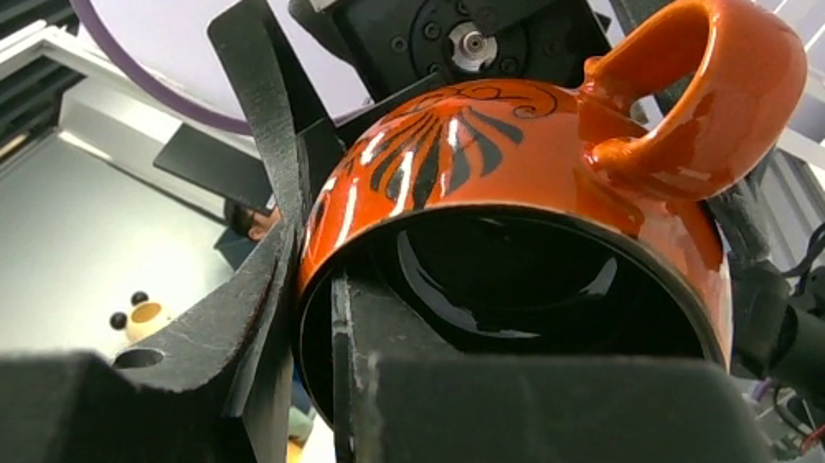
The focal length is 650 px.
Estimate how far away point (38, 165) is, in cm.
330.5
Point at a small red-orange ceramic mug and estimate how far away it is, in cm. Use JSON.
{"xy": [449, 182], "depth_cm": 9.9}
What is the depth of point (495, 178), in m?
0.10
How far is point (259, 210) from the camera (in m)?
1.02
